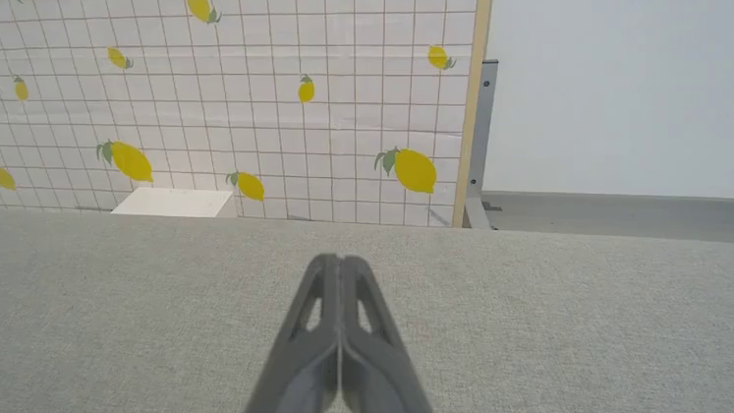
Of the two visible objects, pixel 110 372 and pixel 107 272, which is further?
pixel 107 272

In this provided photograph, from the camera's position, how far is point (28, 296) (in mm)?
333

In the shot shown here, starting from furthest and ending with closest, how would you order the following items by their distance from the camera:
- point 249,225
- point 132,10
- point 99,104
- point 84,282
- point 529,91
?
point 529,91, point 99,104, point 132,10, point 249,225, point 84,282

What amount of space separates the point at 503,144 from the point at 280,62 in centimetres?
48.9

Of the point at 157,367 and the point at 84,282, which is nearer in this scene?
the point at 157,367

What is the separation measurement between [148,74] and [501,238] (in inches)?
27.51

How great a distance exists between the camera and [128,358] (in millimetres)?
283

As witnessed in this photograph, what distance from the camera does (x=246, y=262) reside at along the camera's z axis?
380 mm

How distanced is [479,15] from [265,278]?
0.571 metres

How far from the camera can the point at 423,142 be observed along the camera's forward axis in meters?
0.847

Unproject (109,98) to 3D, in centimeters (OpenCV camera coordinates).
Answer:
(-47.7, -20.0, 86.2)

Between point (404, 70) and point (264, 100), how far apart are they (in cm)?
24.4

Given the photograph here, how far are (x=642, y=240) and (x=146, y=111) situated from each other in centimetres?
80.1

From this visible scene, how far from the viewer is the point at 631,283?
371mm

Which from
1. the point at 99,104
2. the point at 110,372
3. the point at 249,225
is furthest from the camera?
the point at 99,104

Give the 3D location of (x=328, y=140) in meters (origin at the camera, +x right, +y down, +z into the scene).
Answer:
(-0.068, -0.117, 0.863)

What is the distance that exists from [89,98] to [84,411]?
30.84 inches

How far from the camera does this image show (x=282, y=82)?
82.2cm

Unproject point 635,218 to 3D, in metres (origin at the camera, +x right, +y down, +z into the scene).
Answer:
(0.559, 0.027, 1.059)

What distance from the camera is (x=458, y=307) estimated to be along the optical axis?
340 mm

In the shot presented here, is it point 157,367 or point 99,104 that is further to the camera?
point 99,104

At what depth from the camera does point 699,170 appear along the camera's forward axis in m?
1.017

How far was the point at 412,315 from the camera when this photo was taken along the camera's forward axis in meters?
0.329
